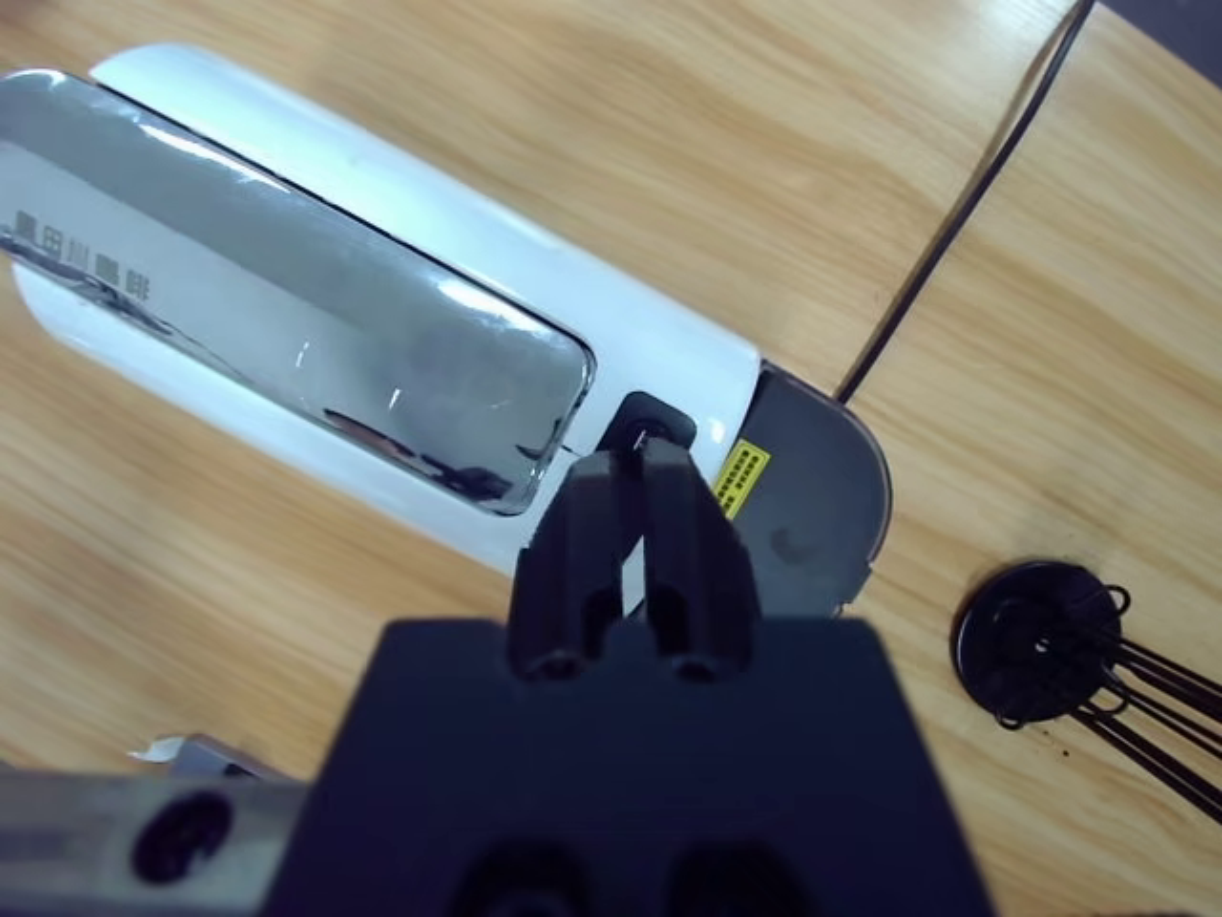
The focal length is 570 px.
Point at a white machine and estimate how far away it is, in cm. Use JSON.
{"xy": [277, 272], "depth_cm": 13.8}
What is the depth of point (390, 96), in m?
0.34
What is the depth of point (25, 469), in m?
0.37
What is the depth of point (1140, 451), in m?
0.36
